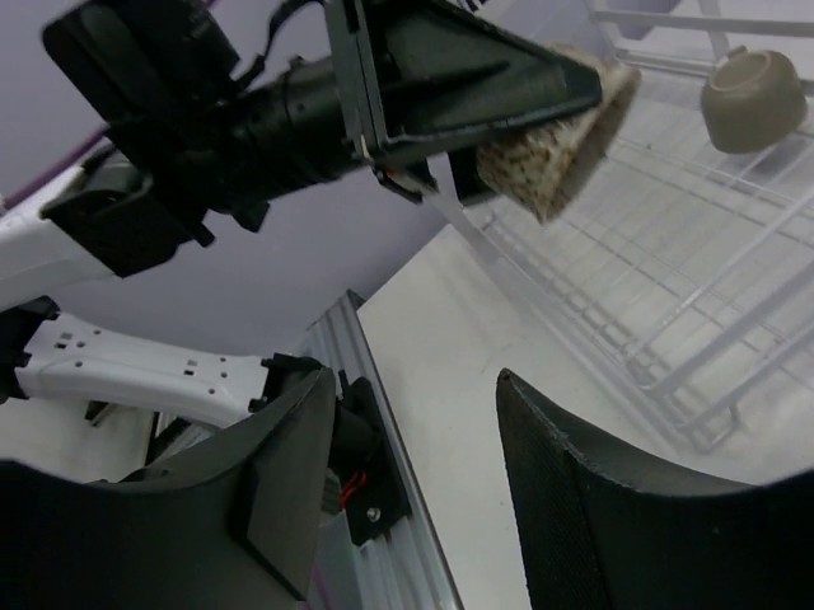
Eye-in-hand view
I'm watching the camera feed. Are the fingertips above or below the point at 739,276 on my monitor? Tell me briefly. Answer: In the photo, the fingertips are below the point at 739,276.
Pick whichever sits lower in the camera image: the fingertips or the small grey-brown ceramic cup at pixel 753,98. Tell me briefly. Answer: The fingertips are lower in the camera image.
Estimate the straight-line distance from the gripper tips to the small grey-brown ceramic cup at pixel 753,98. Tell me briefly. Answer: Looks like 36.3 cm.
